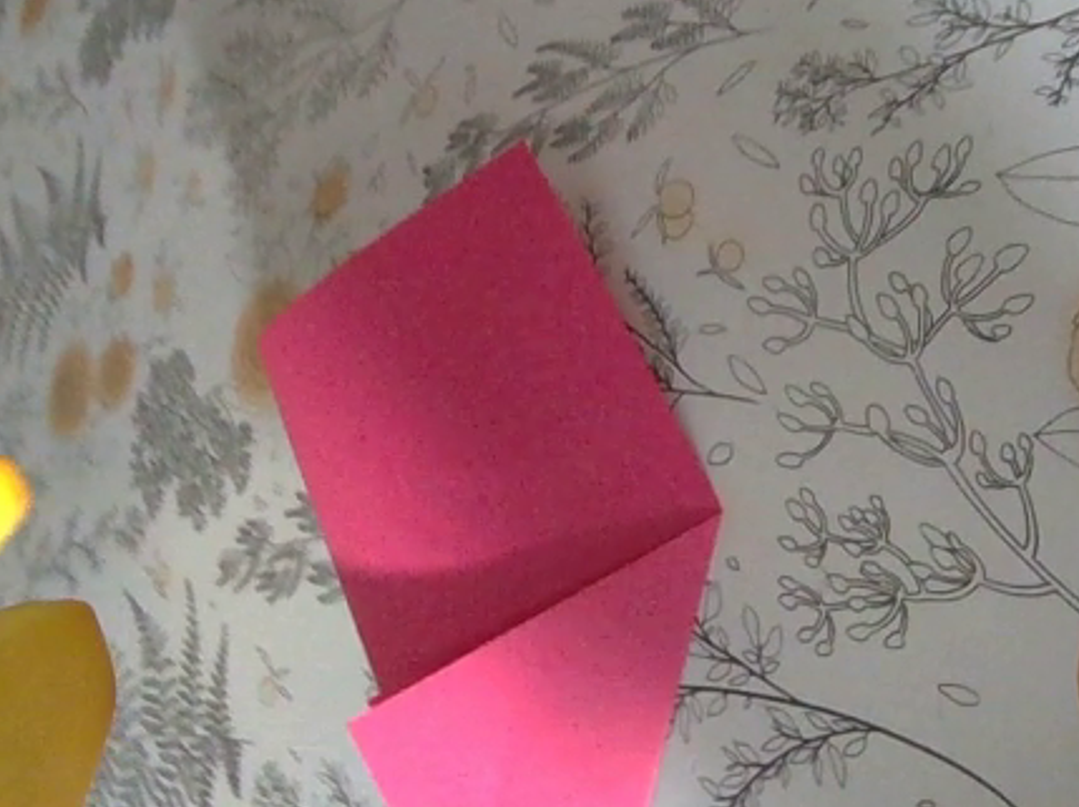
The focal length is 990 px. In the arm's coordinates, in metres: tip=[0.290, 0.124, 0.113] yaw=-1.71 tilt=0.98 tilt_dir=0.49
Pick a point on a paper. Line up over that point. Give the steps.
Paper: at (491, 426)
Going straight down, the gripper lands at: (980, 607)
Error right in the picture ≈ -0.096 m
Error up in the picture ≈ 0.039 m
Picture right, in the arm's axes = (cos(yaw), sin(yaw)) = (cos(-1.71), sin(-1.71)) = (-0.139, -0.990)
Picture up, in the arm's axes = (-sin(yaw), cos(yaw)) = (0.990, -0.139)
Move = error right * picture right + error up * picture up = -0.096 * (-0.139, -0.990) + 0.039 * (0.990, -0.139) = (0.052, 0.090) m
Goal = tip + move = (0.290, 0.124) + (0.052, 0.090) = (0.342, 0.214) m
Distance to move = sqrt(0.052^2 + 0.090^2) = 0.104 m
Already lined up (within 0.02 m)? 0.104 >= 0.02, so no
